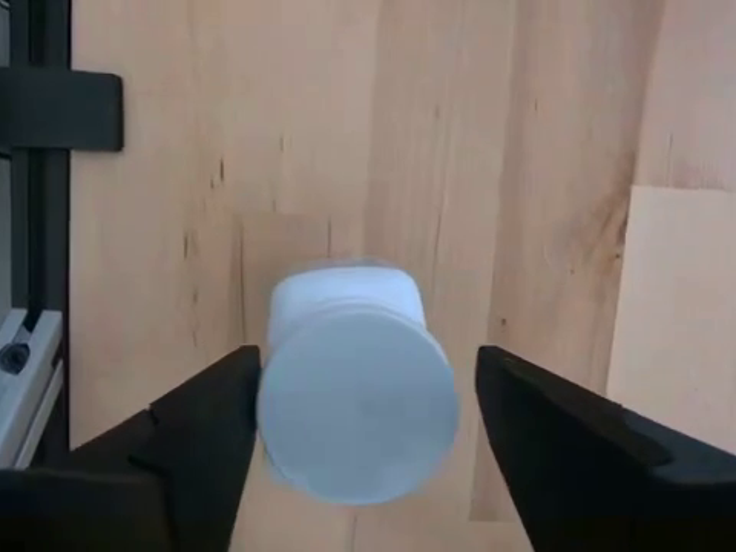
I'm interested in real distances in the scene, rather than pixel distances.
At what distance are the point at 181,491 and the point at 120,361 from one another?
0.127 m

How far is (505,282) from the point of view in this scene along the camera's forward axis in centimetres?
18.0

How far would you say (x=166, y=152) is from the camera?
0.541 feet

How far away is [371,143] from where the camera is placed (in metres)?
0.171

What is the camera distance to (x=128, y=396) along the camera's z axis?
172 millimetres

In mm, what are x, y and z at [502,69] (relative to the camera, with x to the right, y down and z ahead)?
(45, -70, 173)

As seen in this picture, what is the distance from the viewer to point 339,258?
0.174m

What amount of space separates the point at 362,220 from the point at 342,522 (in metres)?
0.112

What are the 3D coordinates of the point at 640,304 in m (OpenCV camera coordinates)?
(0.097, 0.010, 0.185)

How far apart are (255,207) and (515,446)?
11.6 centimetres

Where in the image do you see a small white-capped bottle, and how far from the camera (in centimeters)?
(354, 391), 9.1 centimeters

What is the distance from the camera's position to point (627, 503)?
63 millimetres

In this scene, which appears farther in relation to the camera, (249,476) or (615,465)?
(249,476)

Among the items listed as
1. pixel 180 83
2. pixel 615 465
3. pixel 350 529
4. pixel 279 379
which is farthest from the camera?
pixel 350 529

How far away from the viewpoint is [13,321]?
0.163 meters

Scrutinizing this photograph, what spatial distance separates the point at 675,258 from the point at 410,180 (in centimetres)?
9.9

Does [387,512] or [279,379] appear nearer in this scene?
[279,379]

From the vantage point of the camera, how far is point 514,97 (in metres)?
0.174
